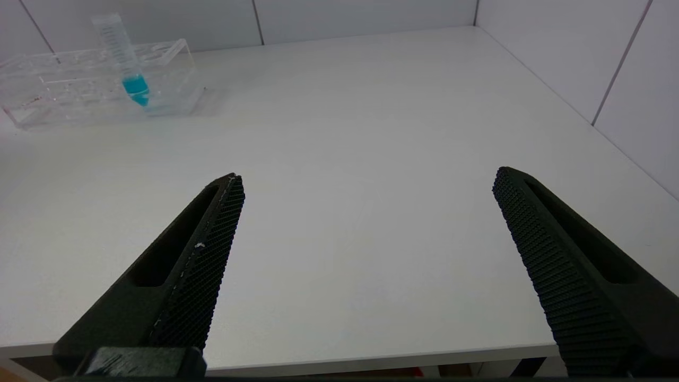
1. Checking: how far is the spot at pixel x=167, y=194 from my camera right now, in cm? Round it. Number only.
36
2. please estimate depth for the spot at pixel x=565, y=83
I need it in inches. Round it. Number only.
17
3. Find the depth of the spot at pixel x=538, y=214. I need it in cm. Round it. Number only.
9
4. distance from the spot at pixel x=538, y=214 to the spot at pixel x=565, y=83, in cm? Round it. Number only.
44
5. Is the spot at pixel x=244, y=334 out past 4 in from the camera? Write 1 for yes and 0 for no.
1
